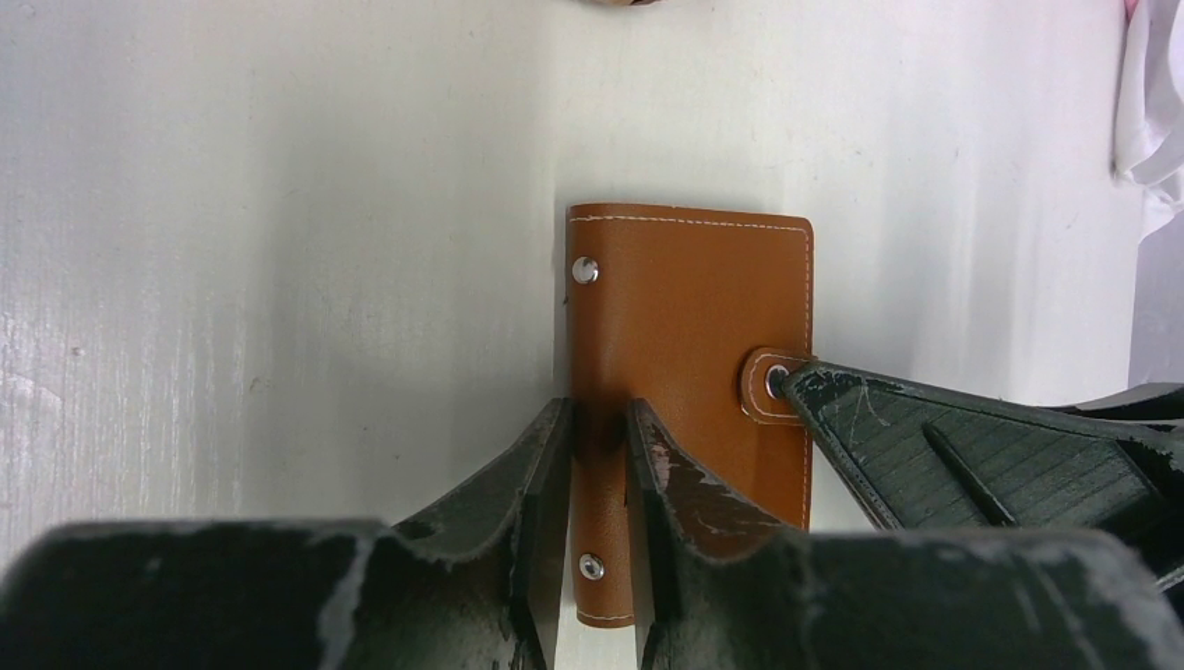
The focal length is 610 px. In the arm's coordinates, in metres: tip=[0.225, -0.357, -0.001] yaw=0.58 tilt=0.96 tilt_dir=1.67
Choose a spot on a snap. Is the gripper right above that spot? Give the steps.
Snap: at (775, 377)
Where the gripper would land: (593, 412)
Gap right in the picture: about 0.048 m
Gap up in the picture: about 0.006 m
Picture right, in the arm's axes = (cos(yaw), sin(yaw)) = (cos(0.58), sin(0.58)) = (0.836, 0.548)
Picture up, in the arm's axes = (-sin(yaw), cos(yaw)) = (-0.548, 0.836)
Move = gap right * picture right + gap up * picture up = 0.048 * (0.836, 0.548) + 0.006 * (-0.548, 0.836) = (0.037, 0.031) m
New position = tip + move = (0.225, -0.357) + (0.037, 0.031) = (0.262, -0.326) m
Distance to move = sqrt(0.037^2 + 0.031^2) = 0.048 m
Lined up (within 0.02 m)? 0.048 >= 0.02, so no
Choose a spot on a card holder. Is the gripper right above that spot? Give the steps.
Card holder: at (691, 320)
Where the gripper would land: (593, 412)
Gap right in the picture: about 0.023 m
Gap up in the picture: about 0.022 m
Picture right, in the arm's axes = (cos(yaw), sin(yaw)) = (cos(0.58), sin(0.58)) = (0.836, 0.548)
Picture up, in the arm's axes = (-sin(yaw), cos(yaw)) = (-0.548, 0.836)
Move = gap right * picture right + gap up * picture up = 0.023 * (0.836, 0.548) + 0.022 * (-0.548, 0.836) = (0.007, 0.031) m
New position = tip + move = (0.225, -0.357) + (0.007, 0.031) = (0.232, -0.326) m
Distance to move = sqrt(0.007^2 + 0.031^2) = 0.032 m
Lined up (within 0.02 m)? 0.032 >= 0.02, so no
